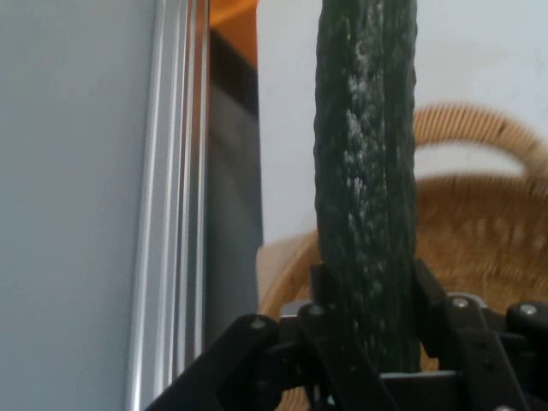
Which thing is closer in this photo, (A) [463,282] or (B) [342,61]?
(B) [342,61]

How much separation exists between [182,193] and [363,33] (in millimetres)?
472

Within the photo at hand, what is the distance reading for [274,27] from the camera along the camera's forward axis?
1.657 ft

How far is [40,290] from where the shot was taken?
1.576 feet

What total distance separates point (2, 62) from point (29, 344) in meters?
0.257

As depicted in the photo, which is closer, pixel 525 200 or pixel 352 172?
pixel 352 172

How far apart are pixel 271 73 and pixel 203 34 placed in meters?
0.230

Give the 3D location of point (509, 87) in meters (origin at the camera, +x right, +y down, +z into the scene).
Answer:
(0.170, -0.085, 0.380)

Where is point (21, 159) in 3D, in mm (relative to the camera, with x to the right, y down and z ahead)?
(-233, -42, 482)

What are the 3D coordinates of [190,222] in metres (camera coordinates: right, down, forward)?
(-0.097, 0.020, 0.598)

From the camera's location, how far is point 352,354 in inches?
4.30

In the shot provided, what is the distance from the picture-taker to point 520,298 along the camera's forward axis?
317 mm

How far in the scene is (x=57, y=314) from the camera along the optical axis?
1.618 ft

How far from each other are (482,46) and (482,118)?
0.510ft

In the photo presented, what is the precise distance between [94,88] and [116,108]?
1.37 inches

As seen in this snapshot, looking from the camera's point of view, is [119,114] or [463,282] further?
[119,114]

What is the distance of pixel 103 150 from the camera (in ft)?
1.871

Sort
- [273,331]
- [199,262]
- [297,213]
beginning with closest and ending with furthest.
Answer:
[273,331] < [297,213] < [199,262]

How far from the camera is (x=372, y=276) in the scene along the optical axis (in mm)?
153

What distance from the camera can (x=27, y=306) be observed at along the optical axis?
0.467 metres

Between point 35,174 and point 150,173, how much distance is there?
0.462 ft

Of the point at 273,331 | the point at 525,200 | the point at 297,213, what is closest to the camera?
the point at 273,331

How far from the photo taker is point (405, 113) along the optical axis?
0.158 meters
